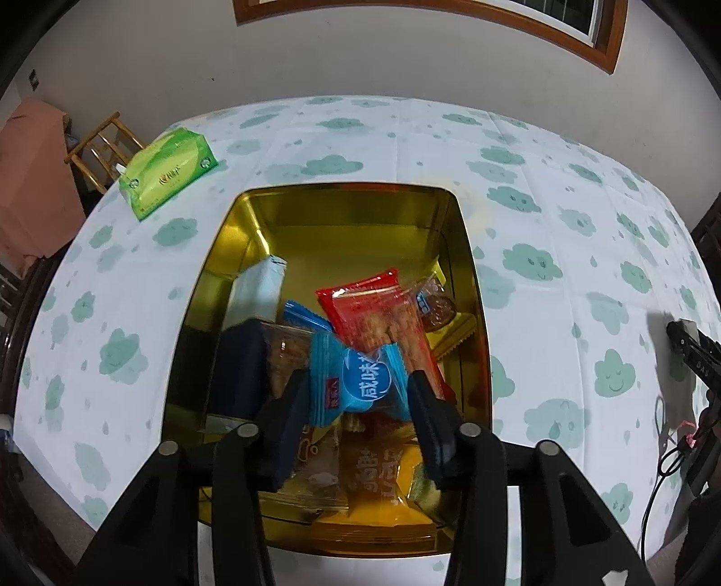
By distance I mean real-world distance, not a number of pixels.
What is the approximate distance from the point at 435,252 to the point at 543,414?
15.5 centimetres

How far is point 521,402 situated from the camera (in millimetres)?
163

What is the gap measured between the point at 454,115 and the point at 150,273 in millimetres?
489

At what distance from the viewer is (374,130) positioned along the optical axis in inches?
12.87

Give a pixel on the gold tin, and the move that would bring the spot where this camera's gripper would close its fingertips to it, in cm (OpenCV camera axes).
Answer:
[253,212], offset (-8.9, -11.4, 8.1)

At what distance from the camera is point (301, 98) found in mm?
413

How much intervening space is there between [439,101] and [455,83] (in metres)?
0.11

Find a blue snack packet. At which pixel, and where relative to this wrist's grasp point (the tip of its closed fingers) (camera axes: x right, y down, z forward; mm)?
(361, 383), offset (1, -2, -14)

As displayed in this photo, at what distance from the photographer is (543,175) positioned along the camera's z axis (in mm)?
286

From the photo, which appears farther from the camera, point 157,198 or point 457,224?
point 157,198

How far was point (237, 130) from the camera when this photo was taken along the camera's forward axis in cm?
36.1

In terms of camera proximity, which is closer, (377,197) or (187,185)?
(377,197)

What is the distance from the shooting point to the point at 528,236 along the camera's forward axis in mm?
233

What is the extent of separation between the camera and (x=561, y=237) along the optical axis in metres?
0.23

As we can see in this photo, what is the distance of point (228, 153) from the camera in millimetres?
323

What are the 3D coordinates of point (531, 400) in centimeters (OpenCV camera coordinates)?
(12.2, 6.7, 16.2)

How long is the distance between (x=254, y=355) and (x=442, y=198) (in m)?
0.17

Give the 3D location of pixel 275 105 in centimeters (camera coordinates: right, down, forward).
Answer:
(-15.9, -37.9, 40.5)

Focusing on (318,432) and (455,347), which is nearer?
(318,432)
